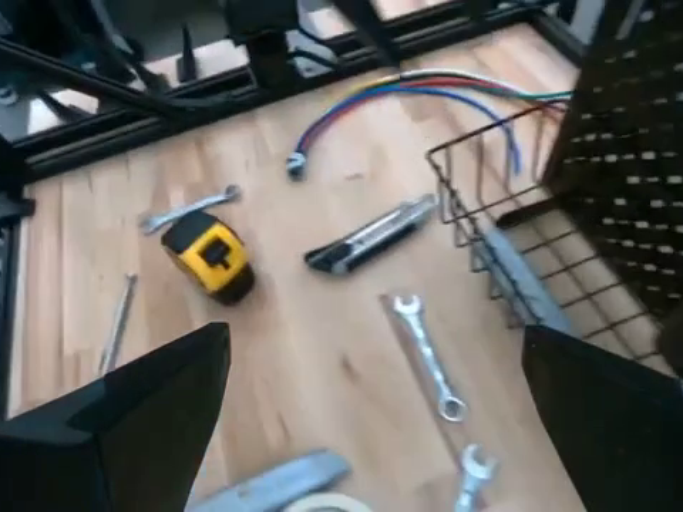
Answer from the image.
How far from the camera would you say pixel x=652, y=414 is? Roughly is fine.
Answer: It's about 7 cm away.
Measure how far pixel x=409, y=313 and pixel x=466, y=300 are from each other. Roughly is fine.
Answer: About 6 cm, straight-line.
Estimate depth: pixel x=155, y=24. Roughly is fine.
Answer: 229 cm.
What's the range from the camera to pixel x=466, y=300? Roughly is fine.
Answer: Approximately 43 cm.
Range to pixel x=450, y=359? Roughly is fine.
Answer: It's roughly 40 cm from the lens.
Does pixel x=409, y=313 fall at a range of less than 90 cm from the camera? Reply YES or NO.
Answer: YES
